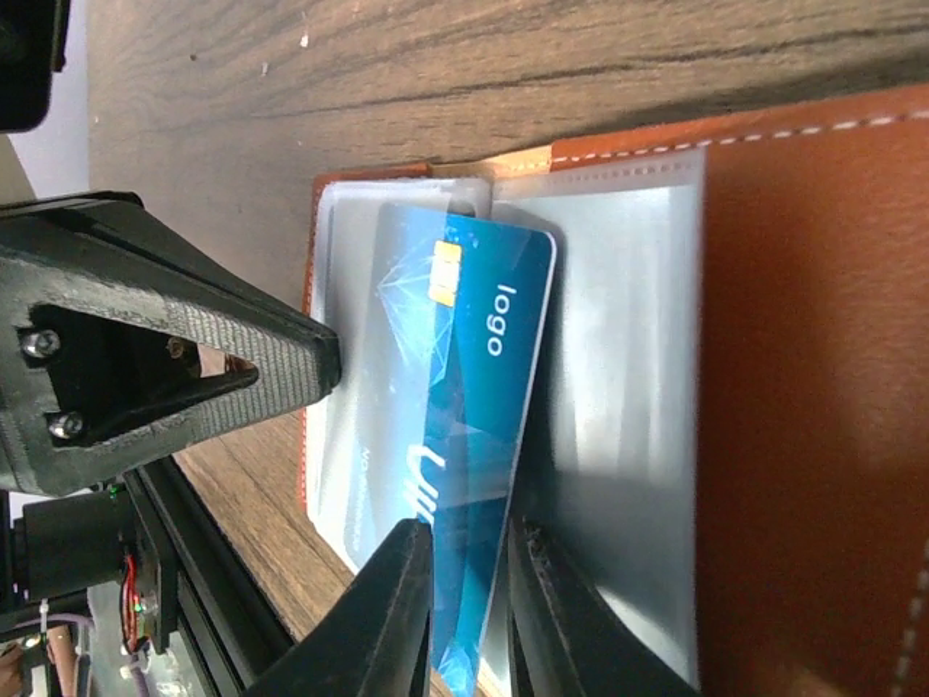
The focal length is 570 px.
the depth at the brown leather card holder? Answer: Looks like 7.0 cm.
